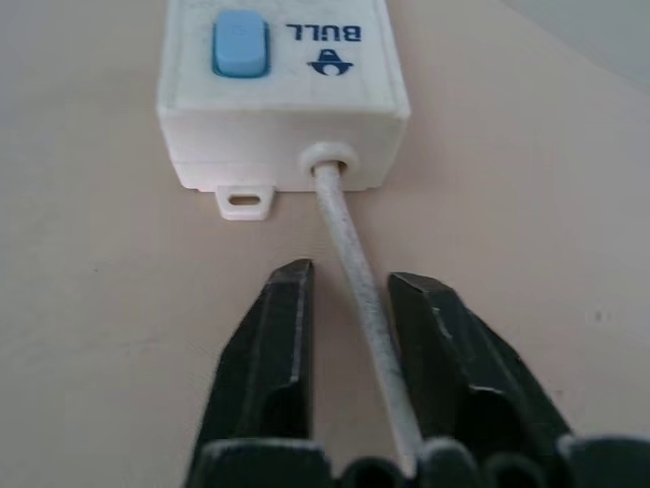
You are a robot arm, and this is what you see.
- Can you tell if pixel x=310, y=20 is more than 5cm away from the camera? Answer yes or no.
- Yes.
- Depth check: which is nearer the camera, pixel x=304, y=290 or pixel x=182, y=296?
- Pixel x=304, y=290.
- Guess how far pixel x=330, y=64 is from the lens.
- 10.1cm.
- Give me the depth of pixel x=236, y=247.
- 11.0cm.
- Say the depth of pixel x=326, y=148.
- 10.3cm.
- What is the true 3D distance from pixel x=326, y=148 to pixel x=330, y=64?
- 2.1cm.
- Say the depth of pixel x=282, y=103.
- 9.3cm.
